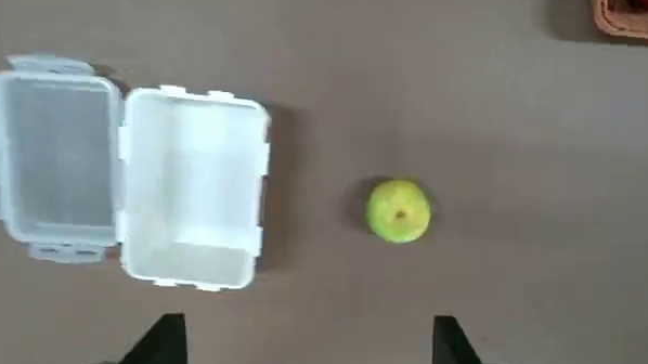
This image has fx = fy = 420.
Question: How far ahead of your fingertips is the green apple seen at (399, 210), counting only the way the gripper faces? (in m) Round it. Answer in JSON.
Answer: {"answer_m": 0.36}

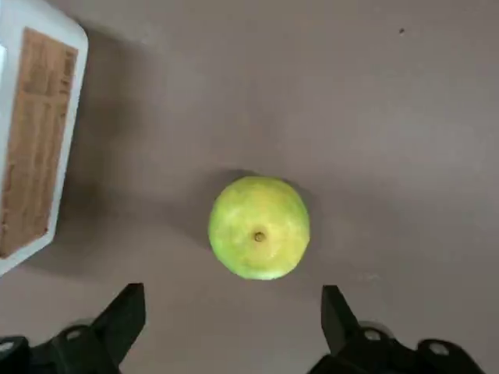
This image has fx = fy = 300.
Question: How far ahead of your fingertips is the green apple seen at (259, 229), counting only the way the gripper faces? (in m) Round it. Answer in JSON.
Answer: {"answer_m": 0.06}

